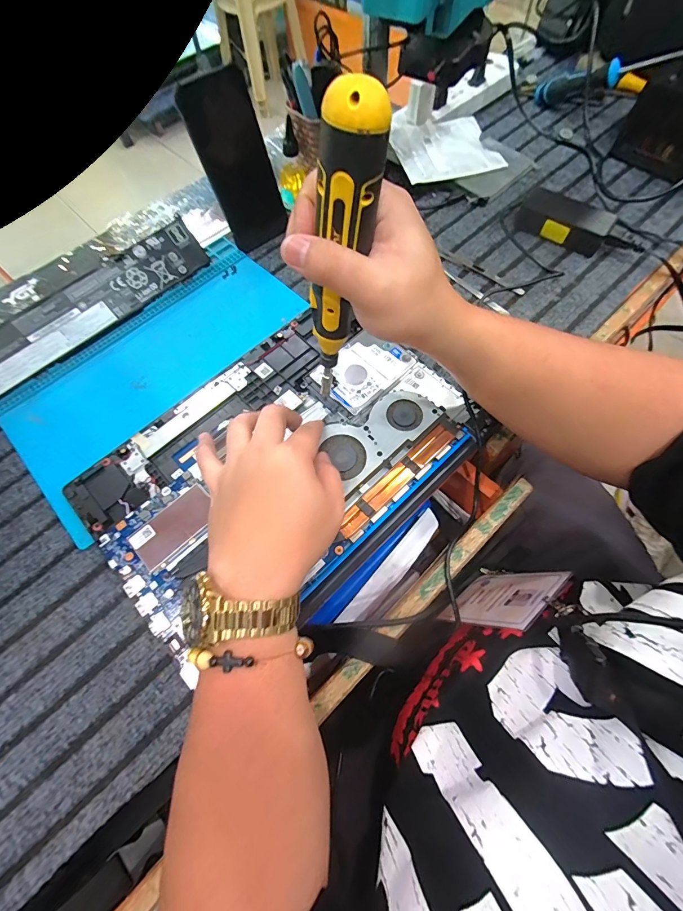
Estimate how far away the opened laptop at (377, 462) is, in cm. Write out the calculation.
Edge pixels: (141, 616), (456, 385)
True span parallel to the image plane ~ 37.7 cm
Apparent span = sqrt((456 - 141)**2 + (616 - 385)**2) = 391 px
Focal length ~ 380 px
Depth = focal length * true span / apparent span = 380 * 37.7 / 391 = 36.6 cm
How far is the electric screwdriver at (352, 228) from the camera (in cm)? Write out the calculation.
Edge pixels: (346, 74), (328, 394)
True span parallel to the image plane ~ 21.9 cm
Apparent span = sqrt((346 - 328)**2 + (394 - 74)**2) = 321 px
Depth = focal length * true span / apparent span = 380 * 21.9 / 321 = 25.9 cm
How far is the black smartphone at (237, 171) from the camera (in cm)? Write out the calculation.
Edge pixels: (203, 73), (272, 239)
True span parallel to the image plane ~ 21.0 cm
Apparent span = sqrt((272 - 203)**2 + (239 - 73)**2) = 180 px
Depth = focal length * true span / apparent span = 380 * 21.0 / 180 = 44.3 cm
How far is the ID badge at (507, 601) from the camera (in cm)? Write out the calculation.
Edge pixels: (455, 599), (559, 595)
True span parallel to the image plane ~ 11.3 cm
Apparent span = sqrt((559 - 455)**2 + (599 - 595)**2) = 104 px
Depth = focal length * true span / apparent span = 380 * 11.3 / 104 = 41.3 cm
